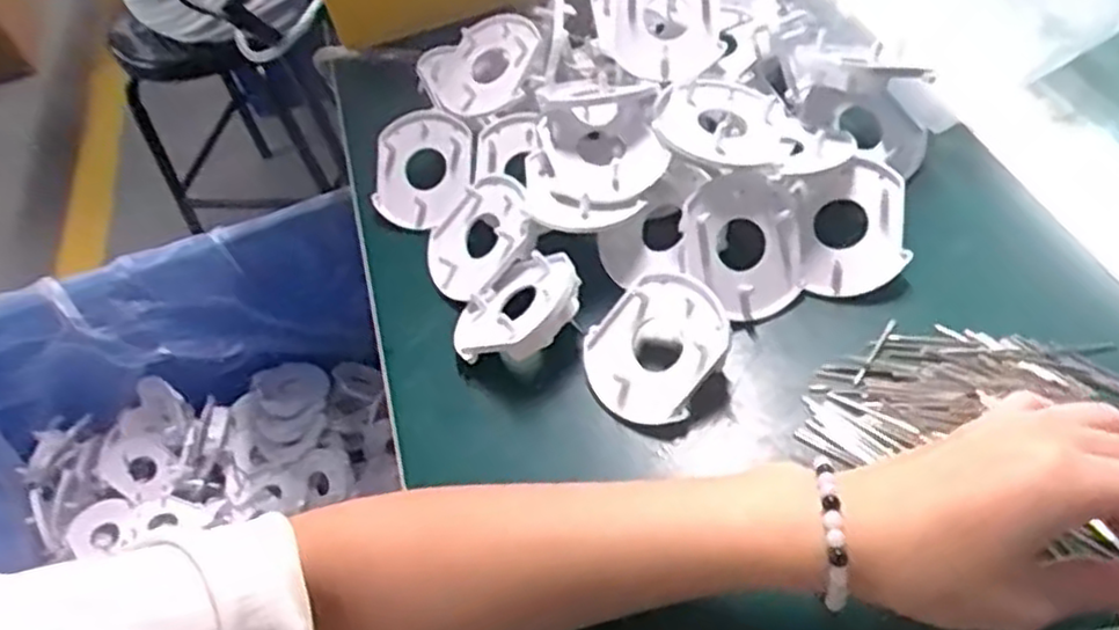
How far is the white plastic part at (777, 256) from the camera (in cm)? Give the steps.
Edge pixels: (740, 171), (740, 322)
True size ~ 7.4 cm
Size in the image = 322 - 171 = 151 px
Focal length ~ 810 px
Depth = focal length * true size / size in the image = 810 * 7.4 / 151 = 39.7 cm
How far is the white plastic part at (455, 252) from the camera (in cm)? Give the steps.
Edge pixels: (428, 269), (523, 187)
True size ~ 6.7 cm
Size in the image = sqrt((523 - 428)**2 + (269 - 187)**2) = 125 px
Depth = focal length * true size / size in the image = 810 * 6.7 / 125 = 43.4 cm
